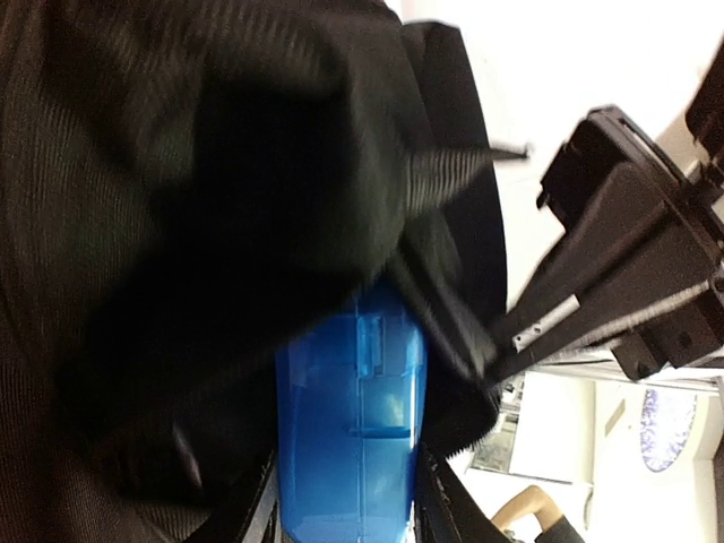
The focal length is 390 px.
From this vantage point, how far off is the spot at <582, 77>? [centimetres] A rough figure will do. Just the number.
43
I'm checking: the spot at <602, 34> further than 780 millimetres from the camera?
No
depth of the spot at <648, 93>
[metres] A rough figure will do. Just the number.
0.40
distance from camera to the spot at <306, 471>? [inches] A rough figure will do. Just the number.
3
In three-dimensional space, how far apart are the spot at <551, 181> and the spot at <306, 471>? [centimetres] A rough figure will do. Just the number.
15
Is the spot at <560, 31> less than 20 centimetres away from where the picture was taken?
No
